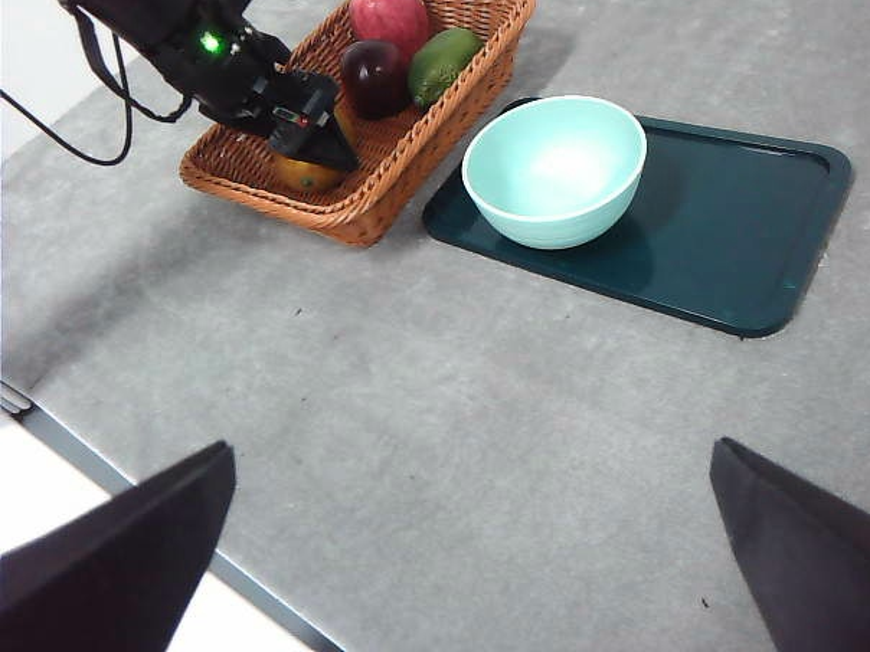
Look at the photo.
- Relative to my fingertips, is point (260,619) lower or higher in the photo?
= lower
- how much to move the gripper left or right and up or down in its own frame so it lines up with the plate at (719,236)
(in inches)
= right: 6.2, down: 1.5
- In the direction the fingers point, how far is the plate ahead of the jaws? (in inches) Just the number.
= 11.9
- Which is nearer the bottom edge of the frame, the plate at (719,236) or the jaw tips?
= the jaw tips
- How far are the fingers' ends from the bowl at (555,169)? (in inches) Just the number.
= 14.8
